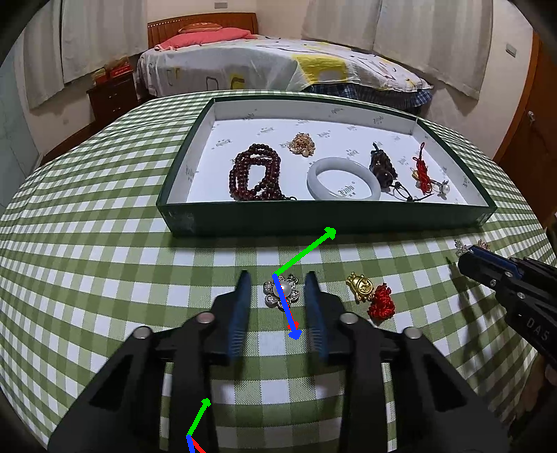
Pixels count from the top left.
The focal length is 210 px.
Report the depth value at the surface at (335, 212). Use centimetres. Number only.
13.5
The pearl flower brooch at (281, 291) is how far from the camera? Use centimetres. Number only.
12.3
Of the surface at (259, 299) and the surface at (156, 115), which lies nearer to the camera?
surface at (259, 299)
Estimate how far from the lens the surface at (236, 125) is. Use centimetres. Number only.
26.0
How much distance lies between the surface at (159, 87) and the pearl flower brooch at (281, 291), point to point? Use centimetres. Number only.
165.4
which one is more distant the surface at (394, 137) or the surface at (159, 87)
surface at (159, 87)
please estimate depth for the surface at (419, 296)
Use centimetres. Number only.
12.6
